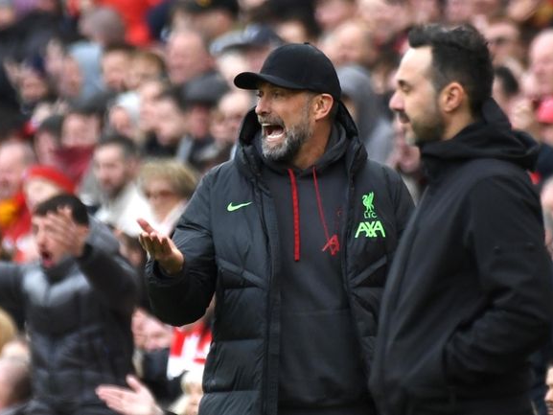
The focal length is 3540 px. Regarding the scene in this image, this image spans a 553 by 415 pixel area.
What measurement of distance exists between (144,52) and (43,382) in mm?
13418

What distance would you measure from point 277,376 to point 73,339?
5.86 metres

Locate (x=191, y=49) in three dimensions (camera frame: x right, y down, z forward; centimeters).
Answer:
(-71, -131, 2935)

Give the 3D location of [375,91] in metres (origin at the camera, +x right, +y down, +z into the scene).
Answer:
(0.69, -0.81, 24.72)

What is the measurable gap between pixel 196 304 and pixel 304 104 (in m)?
0.88

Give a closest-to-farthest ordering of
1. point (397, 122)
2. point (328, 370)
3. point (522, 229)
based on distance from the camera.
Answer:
point (522, 229) < point (328, 370) < point (397, 122)

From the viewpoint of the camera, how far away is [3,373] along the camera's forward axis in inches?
773

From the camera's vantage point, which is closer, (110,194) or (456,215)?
(456,215)

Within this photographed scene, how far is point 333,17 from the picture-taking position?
1188 inches

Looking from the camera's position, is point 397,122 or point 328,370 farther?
point 397,122

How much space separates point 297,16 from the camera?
3034 cm

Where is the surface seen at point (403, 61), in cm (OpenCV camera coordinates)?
(40, -45, 1101)

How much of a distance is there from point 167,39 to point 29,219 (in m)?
7.07

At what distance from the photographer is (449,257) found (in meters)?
10.6

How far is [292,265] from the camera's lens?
12.7 metres

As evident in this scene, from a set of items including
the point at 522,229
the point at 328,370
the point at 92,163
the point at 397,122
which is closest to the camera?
the point at 522,229

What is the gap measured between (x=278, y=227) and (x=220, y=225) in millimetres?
218

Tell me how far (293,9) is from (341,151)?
18027 millimetres

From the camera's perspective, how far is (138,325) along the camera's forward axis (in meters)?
21.4

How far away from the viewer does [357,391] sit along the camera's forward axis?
41.6 feet

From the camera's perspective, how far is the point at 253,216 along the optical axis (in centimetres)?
1278

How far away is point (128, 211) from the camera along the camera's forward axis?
989 inches
